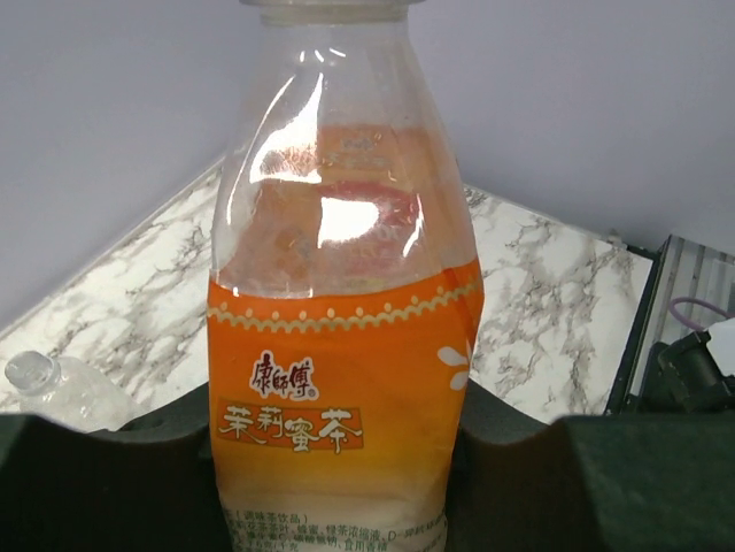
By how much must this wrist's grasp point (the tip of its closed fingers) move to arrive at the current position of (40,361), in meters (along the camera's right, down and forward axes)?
(-0.254, 0.044, 0.202)

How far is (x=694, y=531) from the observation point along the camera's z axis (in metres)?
0.030

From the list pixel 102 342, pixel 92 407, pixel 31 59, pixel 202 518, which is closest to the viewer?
pixel 202 518

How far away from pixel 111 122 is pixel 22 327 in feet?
1.004

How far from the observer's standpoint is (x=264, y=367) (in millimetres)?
66

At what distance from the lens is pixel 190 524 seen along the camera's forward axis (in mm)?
65

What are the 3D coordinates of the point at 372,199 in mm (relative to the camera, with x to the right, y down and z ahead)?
(0, -13, 73)

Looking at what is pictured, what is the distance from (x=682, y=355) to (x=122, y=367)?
2.089 ft

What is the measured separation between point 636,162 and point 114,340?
77.0cm

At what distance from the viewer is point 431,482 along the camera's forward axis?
2.73 inches

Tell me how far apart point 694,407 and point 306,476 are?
0.480 meters

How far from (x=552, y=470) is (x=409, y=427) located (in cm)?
3.2

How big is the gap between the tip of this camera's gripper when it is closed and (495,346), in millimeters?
475

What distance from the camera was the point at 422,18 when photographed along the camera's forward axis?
65.8cm

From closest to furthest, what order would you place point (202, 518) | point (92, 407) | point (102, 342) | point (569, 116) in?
point (202, 518)
point (92, 407)
point (102, 342)
point (569, 116)

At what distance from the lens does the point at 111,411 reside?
418mm

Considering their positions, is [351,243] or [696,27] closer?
[351,243]

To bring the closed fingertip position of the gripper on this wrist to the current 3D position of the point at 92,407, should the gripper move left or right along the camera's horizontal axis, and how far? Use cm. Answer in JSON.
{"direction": "left", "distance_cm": 23.8}

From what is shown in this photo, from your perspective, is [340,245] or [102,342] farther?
[102,342]

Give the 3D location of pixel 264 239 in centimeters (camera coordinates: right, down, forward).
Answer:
(-1.7, -0.7, 7.2)

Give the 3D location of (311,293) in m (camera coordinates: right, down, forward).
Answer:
(-0.009, 0.002, 0.067)

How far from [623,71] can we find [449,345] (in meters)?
0.656

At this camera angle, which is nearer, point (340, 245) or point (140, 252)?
point (340, 245)

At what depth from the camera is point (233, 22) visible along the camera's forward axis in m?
0.729

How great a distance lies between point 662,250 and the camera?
69.8cm

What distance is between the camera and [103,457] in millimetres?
45

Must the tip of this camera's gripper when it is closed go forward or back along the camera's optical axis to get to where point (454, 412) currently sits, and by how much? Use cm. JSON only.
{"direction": "back", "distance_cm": 7.4}
